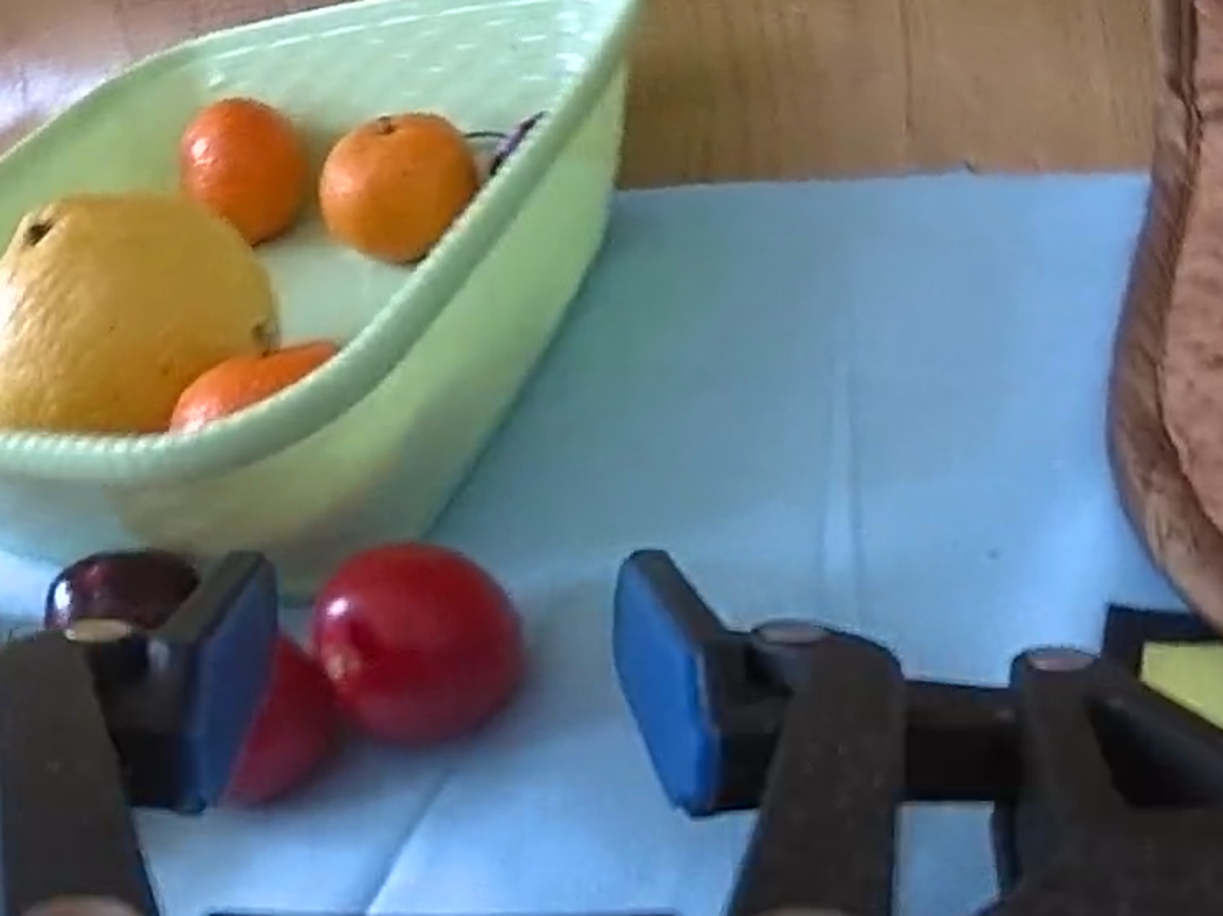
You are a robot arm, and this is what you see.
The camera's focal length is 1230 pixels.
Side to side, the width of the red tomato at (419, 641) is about 2.7 cm.
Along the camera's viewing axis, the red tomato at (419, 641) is 15.8 cm out.
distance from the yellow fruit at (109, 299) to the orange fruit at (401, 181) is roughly 8.1 cm
